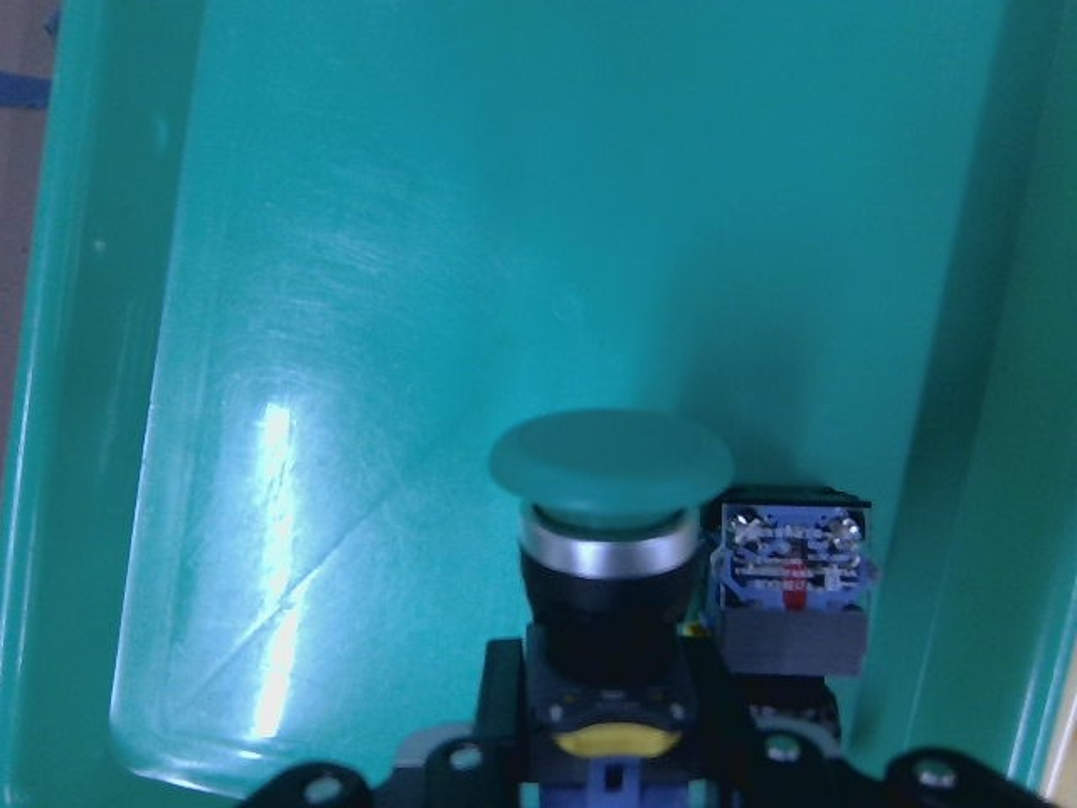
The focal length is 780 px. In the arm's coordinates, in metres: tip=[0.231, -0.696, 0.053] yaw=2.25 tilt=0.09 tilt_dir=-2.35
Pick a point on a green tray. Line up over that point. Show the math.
Green tray: at (357, 236)
Going straight down, the gripper lands at: (599, 686)
Error right in the picture ≈ -0.056 m
Error up in the picture ≈ 0.101 m
Picture right, in the arm's axes = (cos(yaw), sin(yaw)) = (cos(2.25), sin(2.25)) = (-0.628, 0.778)
Picture up, in the arm's axes = (-sin(yaw), cos(yaw)) = (-0.778, -0.628)
Move = error right × picture right + error up × picture up = -0.056 × (-0.628, 0.778) + 0.101 × (-0.778, -0.628) = (-0.043, -0.107) m
New position = tip + move = (0.231, -0.696) + (-0.043, -0.107) = (0.188, -0.803) m
Length of the move = √((-0.043)² + (-0.107)²) = 0.115 m
Lined up already (within 0.02 m)? 0.115 ≥ 0.02, so no
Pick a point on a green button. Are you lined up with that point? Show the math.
Green button: at (599, 470)
Going straight down, the gripper lands at: (599, 686)
Error right in the picture ≈ -0.001 m
Error up in the picture ≈ 0.048 m
Picture right, in the arm's axes = (cos(yaw), sin(yaw)) = (cos(2.25), sin(2.25)) = (-0.628, 0.778)
Picture up, in the arm's axes = (-sin(yaw), cos(yaw)) = (-0.778, -0.628)
Move = error right × picture right + error up × picture up = -0.001 × (-0.628, 0.778) + 0.048 × (-0.778, -0.628) = (-0.037, -0.031) m
New position = tip + move = (0.231, -0.696) + (-0.037, -0.031) = (0.194, -0.727) m
Length of the move = √((-0.037)² + (-0.031)²) = 0.048 m
Lined up (within 0.02 m)? 0.048 ≥ 0.02, so no
